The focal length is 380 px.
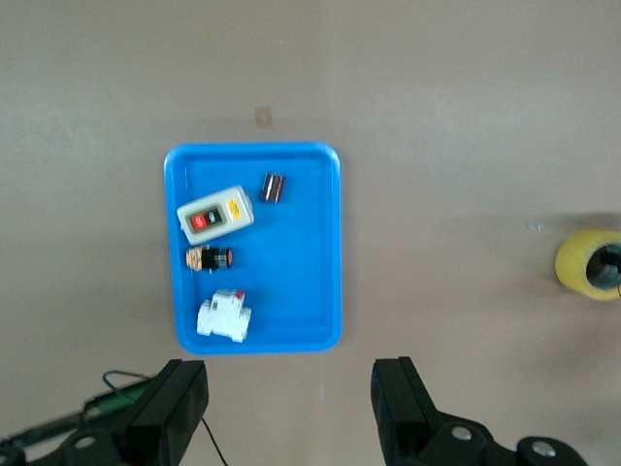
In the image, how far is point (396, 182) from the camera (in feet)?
1.970

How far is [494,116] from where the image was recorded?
589 millimetres

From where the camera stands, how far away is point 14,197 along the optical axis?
579 millimetres

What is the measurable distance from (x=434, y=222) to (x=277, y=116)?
0.988 ft

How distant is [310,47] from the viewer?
1.840ft

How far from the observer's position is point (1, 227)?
0.586 meters

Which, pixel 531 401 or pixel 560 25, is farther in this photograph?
pixel 531 401

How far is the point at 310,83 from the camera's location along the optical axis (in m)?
0.569

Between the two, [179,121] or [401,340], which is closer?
[179,121]

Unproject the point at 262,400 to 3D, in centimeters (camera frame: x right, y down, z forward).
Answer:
(-8.9, 28.5, 65.4)

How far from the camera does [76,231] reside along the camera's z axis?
59.2cm

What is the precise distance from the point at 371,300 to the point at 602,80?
0.504m

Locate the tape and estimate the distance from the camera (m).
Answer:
(585, 265), 0.585 m

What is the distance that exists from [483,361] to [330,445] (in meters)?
0.312

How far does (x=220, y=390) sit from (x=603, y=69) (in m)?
0.812

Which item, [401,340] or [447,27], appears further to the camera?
[401,340]

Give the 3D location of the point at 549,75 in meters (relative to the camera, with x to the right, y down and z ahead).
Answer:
(0.369, -0.253, 0.582)

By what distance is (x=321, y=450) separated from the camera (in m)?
0.676
